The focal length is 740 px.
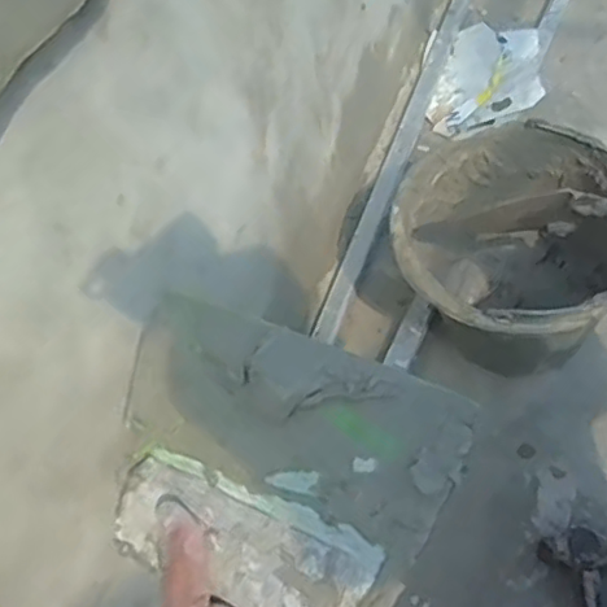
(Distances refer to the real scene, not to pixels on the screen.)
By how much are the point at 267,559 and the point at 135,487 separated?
0.297 ft

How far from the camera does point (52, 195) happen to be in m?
0.525

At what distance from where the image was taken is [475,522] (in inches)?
33.05

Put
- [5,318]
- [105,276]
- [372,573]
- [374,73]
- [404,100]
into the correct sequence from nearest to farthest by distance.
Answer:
[372,573] < [5,318] < [105,276] < [374,73] < [404,100]

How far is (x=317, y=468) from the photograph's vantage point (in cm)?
40.6

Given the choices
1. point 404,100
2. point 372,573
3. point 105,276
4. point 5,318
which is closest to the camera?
point 372,573

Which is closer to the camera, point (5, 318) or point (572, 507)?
point (5, 318)

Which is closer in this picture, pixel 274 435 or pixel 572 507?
pixel 274 435

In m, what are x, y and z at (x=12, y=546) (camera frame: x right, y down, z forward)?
(-0.192, 0.160, 0.570)

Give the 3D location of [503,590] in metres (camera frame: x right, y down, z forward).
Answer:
(0.213, 0.296, 0.805)

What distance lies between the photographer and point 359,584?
38.6cm

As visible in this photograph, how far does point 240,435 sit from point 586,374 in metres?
0.595

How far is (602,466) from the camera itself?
83.2 centimetres

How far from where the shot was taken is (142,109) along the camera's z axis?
0.592m

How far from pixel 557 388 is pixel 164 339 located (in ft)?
1.880

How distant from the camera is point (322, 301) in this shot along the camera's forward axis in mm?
1013

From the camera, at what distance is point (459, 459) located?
14.52 inches

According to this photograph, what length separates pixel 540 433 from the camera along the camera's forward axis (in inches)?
34.07

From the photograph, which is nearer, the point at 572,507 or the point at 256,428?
the point at 256,428

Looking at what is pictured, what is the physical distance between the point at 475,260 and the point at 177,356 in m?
0.605

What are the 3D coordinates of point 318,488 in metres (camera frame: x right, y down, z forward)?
(0.010, 0.093, 0.404)

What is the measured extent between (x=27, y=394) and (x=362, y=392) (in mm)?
265

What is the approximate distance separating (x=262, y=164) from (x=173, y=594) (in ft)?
1.657
